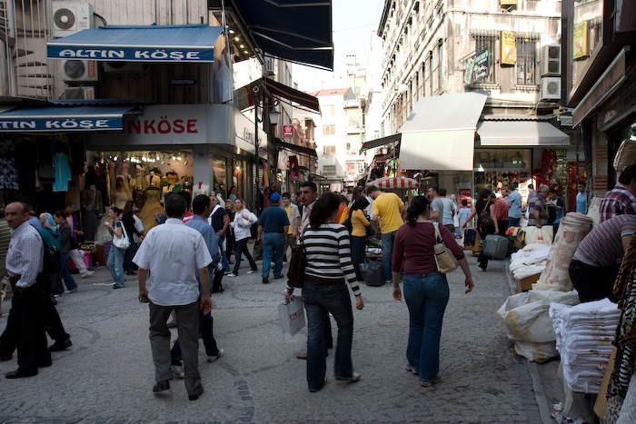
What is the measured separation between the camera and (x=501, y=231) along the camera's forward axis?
11.3m

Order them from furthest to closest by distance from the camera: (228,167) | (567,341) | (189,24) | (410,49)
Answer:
(410,49) → (228,167) → (189,24) → (567,341)

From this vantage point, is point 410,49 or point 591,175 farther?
point 410,49

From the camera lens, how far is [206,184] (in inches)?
574

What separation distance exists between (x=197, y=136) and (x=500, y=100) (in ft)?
39.8

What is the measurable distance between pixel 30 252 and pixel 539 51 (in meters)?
19.9

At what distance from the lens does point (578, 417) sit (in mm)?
3627

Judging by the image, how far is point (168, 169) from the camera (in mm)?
15414

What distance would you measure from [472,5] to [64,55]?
1522 cm

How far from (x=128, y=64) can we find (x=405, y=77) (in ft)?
65.7

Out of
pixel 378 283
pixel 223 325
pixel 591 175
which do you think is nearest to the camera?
pixel 223 325

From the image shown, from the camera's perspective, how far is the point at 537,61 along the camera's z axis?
1961 cm

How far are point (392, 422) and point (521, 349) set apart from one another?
1990 mm

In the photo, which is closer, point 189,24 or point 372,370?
point 372,370

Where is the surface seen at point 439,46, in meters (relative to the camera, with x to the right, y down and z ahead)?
(5.22, -7.12, 21.23)

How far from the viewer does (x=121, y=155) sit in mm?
15156

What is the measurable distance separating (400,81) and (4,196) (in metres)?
25.9

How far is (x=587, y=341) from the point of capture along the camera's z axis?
3650 millimetres

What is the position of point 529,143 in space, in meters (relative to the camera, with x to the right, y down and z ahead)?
(7.61, -2.46, 17.78)

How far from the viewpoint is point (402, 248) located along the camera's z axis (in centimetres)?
464

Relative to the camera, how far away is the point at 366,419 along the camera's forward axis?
3.86 m

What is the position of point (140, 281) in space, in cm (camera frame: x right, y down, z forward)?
(-156, 61, 433)
